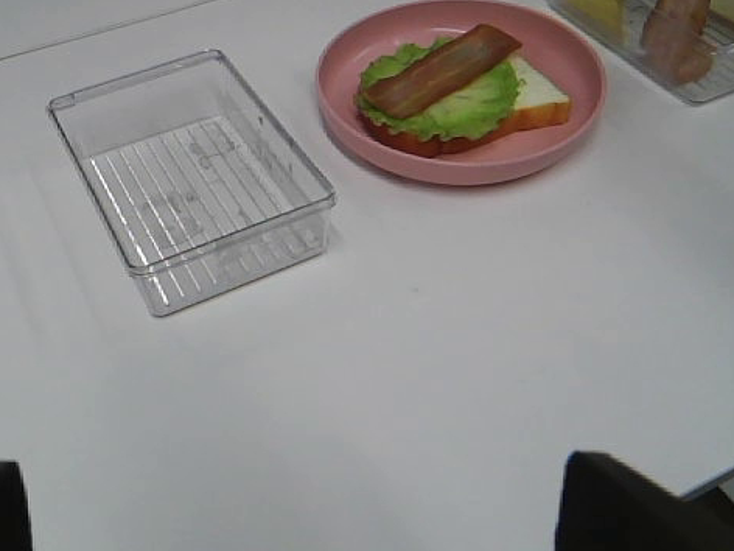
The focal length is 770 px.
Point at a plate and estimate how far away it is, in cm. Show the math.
Location: (559, 53)
Edges: (318, 91), (605, 91)
Span in the image = 605 - 318 = 287 px
Real span ~ 20.4 cm
Depth = focal length * real span / span in the image = 770 * 20.4 / 287 = 54.7 cm
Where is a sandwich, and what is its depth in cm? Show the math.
Location: (457, 94)
Edges: (361, 116), (538, 71)
Span in the image = sqrt((538 - 361)**2 + (116 - 71)**2) = 183 px
Real span ~ 13.8 cm
Depth = focal length * real span / span in the image = 770 * 13.8 / 183 = 58.1 cm
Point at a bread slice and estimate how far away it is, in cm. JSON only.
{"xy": [540, 101], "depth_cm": 54.8}
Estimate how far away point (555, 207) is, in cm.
51.3
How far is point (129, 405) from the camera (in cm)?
42.8
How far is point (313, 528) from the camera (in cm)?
37.5
